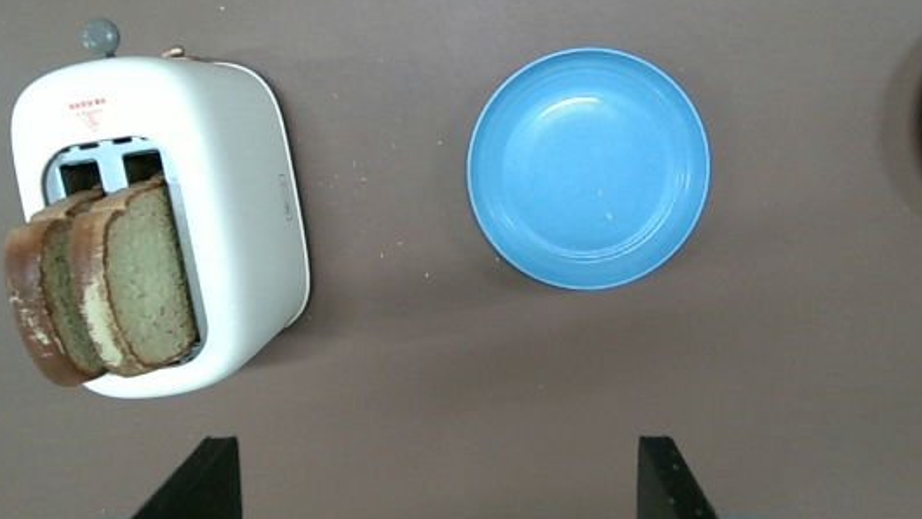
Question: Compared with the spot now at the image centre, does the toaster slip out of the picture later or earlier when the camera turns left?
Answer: Later

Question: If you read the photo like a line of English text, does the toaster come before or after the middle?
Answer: Before

